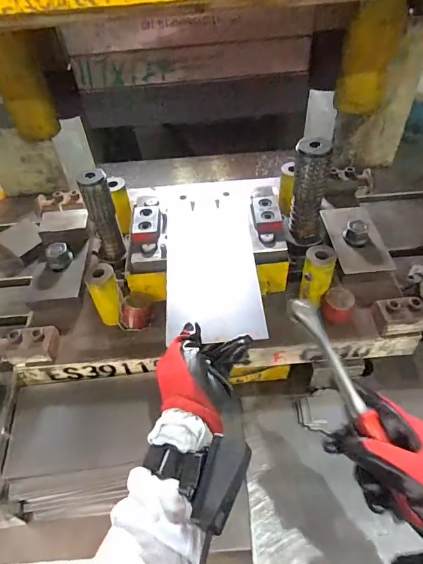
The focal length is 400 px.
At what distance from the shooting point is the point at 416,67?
86.6cm

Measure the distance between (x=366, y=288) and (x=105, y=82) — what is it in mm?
466

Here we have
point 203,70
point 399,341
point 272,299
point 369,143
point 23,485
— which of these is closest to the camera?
point 203,70

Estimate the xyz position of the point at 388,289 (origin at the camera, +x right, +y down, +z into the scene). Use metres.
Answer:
(0.274, 0.011, 0.621)

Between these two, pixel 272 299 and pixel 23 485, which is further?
pixel 272 299

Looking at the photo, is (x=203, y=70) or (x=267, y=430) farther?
(x=267, y=430)

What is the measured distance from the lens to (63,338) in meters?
0.590

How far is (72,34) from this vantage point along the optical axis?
343 mm

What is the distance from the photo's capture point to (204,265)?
0.555 meters

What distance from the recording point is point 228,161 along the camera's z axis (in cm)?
148.7

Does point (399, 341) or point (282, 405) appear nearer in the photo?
point (399, 341)

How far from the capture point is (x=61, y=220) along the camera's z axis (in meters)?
0.690

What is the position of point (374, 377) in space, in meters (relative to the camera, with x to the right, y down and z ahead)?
(0.268, 0.157, 0.661)

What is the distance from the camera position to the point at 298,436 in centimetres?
60.2

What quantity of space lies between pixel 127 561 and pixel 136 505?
0.121ft

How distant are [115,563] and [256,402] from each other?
1.228 feet

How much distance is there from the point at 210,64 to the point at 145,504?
384 mm

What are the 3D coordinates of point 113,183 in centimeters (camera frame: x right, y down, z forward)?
(-16.5, -16.6, 67.6)

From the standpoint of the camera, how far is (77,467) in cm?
54.3

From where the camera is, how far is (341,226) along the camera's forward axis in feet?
2.196

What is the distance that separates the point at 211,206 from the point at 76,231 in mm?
235

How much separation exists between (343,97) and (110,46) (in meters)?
0.212

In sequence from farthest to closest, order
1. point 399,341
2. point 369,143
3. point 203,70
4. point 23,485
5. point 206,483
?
point 369,143
point 399,341
point 23,485
point 203,70
point 206,483
